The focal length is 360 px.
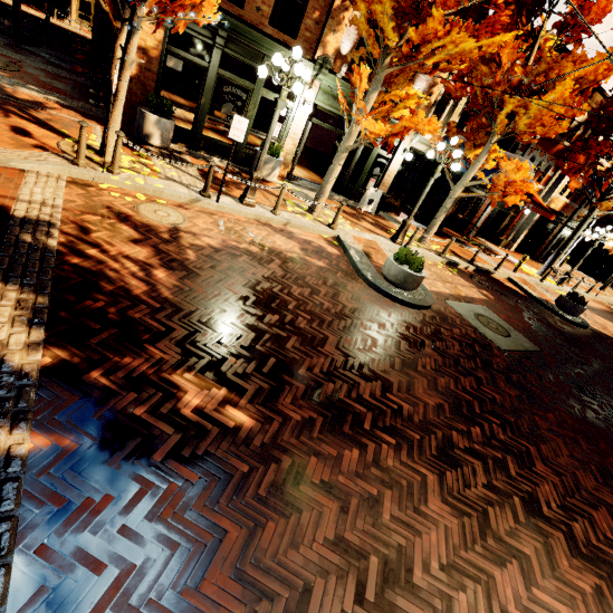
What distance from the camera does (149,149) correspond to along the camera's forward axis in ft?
33.4

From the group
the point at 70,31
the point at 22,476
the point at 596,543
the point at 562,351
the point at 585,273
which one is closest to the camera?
the point at 22,476

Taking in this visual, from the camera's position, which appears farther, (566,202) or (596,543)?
(566,202)

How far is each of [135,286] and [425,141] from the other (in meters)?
14.8

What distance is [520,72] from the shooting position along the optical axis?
34.8 feet

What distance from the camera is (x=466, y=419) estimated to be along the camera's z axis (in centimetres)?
556

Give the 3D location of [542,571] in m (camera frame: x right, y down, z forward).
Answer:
(2.46, 2.77, 3.77)

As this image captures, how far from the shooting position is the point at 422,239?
1446cm

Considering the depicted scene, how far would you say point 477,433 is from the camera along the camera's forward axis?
5.36 m

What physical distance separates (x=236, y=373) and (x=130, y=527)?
198 cm

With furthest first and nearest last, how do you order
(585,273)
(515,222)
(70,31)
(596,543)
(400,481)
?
(585,273) → (70,31) → (515,222) → (596,543) → (400,481)

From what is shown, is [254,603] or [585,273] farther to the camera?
[585,273]

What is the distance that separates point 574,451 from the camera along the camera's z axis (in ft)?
20.0

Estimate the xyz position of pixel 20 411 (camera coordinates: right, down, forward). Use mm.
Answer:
(-2376, 873, 2902)

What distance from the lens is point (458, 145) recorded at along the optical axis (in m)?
13.5

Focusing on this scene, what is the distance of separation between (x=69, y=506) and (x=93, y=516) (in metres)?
0.18

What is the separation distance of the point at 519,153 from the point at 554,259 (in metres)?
6.26

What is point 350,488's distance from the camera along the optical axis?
11.9 feet

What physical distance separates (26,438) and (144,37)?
1095 centimetres

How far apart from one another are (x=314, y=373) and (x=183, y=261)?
297cm

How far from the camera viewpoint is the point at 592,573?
13.2 feet

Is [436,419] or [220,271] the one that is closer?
[436,419]

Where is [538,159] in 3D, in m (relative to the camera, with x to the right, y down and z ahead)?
(13.61, -8.64, 21.40)
